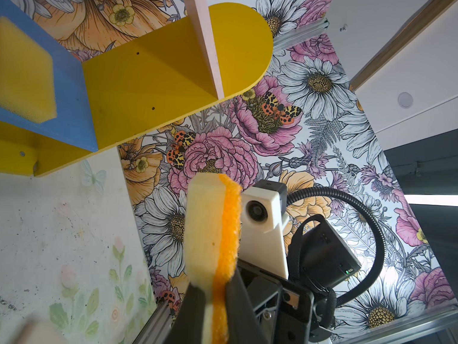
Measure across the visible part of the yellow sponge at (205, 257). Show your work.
True size ≈ 2.1 cm
Edge pixels: (184, 256), (237, 260)
Apparent size = √((237 − 184)² + (260 − 256)²) = 53 px
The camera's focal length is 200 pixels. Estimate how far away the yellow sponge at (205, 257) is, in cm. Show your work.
Distance from the camera = focal length × true size / apparent size = 200 × 2.1 / 53 = 7.9 cm
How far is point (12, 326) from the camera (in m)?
0.297
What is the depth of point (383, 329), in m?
0.661
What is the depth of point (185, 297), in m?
0.072
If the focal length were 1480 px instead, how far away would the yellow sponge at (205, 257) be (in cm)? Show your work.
Distance from the camera = focal length × true size / apparent size = 1480 × 2.1 / 53 = 58.6 cm
